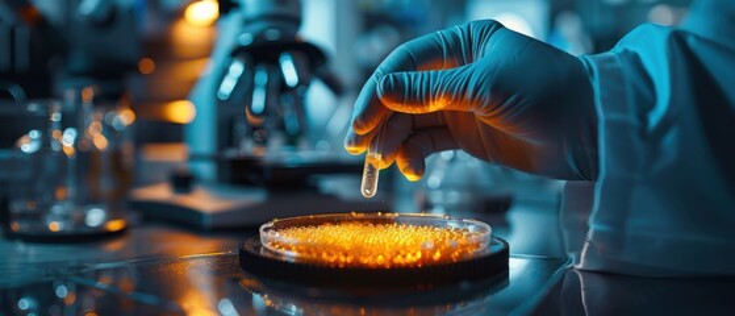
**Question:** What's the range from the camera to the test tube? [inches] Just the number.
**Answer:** 20.3

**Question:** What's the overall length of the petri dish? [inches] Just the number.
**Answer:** 4.0

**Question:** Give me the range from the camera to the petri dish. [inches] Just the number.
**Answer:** 18.1

